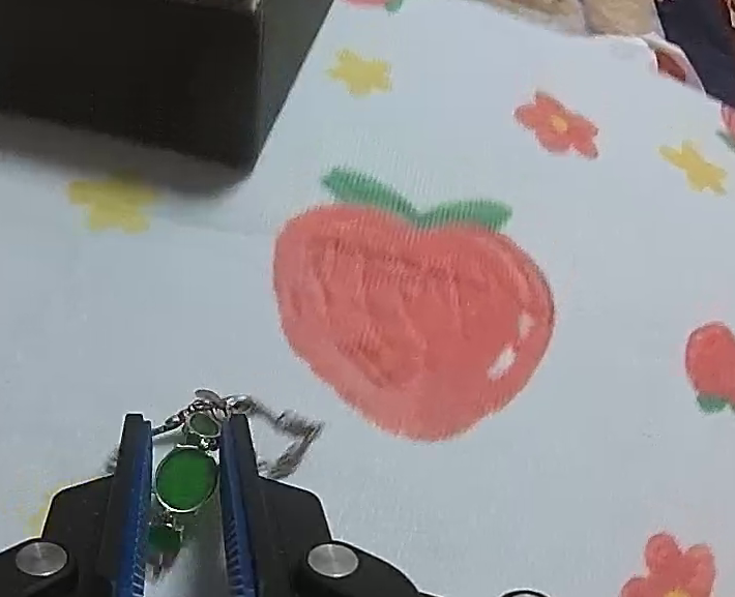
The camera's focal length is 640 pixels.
Estimate depth: the spot at pixel [186, 109]. Give it in mm. Roughly is fine.
169 mm
How far does the camera sit from the open black box at [86, 69] in mm? Roughly is fine.
162 mm
Tell me how far into the scene the spot at pixel [442, 5] sits, measured from the camera. Give it in mm. Roughly is fine.
266 mm
